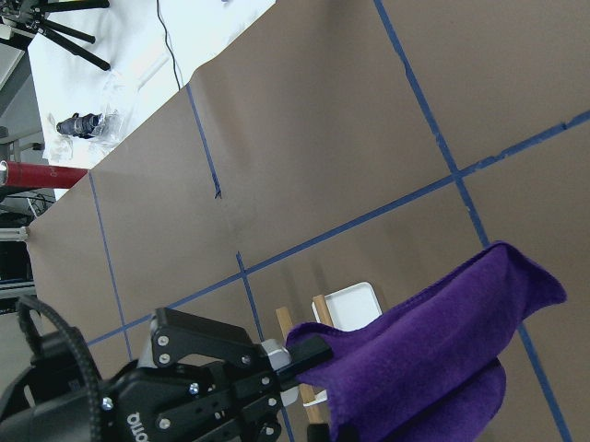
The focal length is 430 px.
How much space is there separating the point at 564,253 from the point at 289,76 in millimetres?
476

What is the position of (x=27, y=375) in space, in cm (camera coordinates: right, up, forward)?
(-17.5, -10.1, 27.5)

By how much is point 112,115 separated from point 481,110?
3.165 ft

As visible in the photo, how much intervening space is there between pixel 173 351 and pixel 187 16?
967 mm

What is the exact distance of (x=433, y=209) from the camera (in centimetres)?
56.7

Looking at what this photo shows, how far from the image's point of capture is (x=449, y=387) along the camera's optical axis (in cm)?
21.9

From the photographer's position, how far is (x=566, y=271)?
0.479 metres

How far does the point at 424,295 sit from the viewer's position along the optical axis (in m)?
0.264

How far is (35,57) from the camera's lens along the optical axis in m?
1.470

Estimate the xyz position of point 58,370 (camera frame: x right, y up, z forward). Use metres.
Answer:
(-0.156, -0.099, 0.279)

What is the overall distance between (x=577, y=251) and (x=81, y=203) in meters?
1.075

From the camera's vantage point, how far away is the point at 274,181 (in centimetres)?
72.7

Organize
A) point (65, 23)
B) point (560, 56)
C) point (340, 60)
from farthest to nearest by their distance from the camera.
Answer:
point (65, 23), point (340, 60), point (560, 56)

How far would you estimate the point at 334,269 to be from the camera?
65.9 cm

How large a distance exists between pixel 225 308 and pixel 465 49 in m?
0.577

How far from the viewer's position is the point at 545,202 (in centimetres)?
49.1

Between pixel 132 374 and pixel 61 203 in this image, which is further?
pixel 61 203

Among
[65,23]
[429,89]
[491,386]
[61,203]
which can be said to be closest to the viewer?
[491,386]

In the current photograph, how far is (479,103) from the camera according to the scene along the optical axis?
532 millimetres

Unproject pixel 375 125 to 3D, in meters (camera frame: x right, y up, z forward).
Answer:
(0.115, 0.136, 0.617)

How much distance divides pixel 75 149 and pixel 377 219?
1055 mm

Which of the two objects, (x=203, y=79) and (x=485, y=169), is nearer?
(x=485, y=169)

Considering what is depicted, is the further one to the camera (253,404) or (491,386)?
(253,404)
